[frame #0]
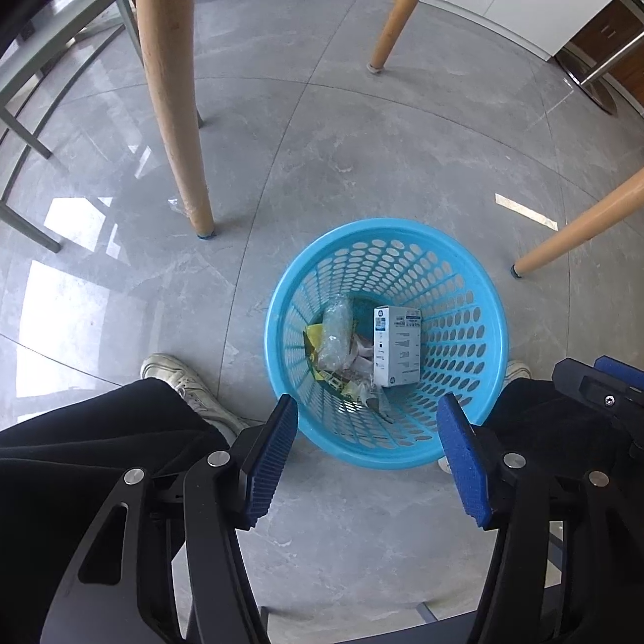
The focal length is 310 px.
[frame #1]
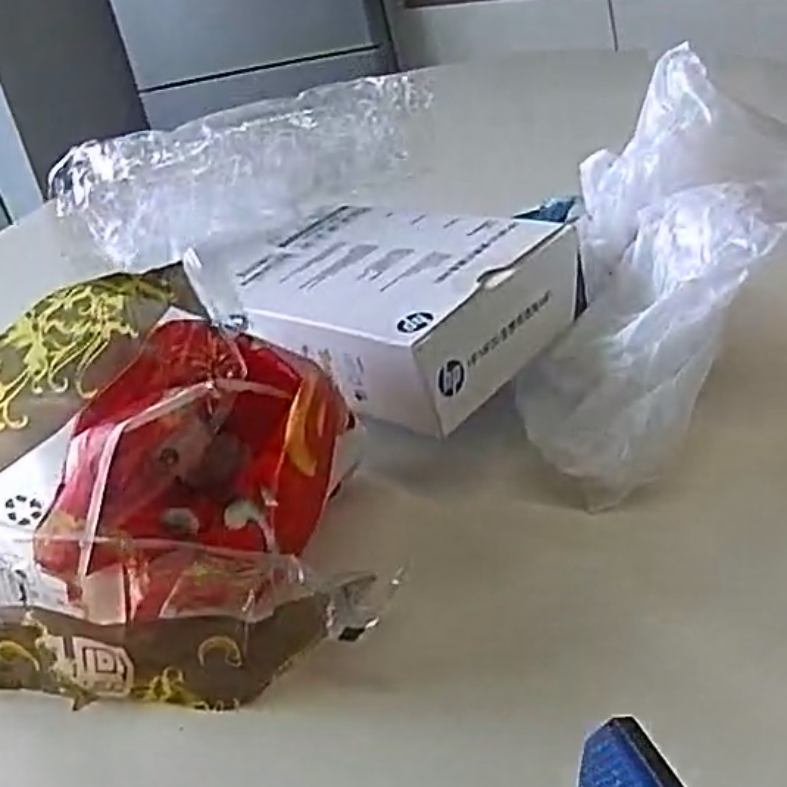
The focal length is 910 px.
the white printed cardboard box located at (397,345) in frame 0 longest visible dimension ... 10cm
